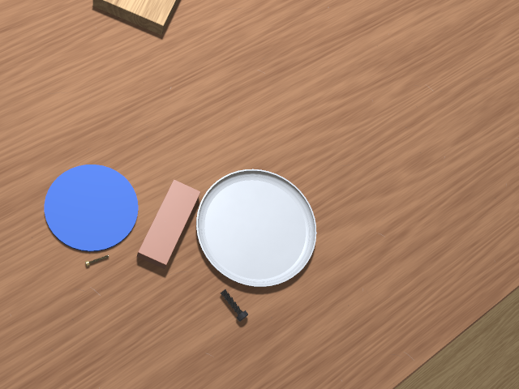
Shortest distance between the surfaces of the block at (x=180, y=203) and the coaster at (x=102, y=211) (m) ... 0.017 m
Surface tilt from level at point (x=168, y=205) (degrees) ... 0 deg
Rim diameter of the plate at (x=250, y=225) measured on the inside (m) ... 0.131 m
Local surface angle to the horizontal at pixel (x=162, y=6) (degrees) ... 0 deg
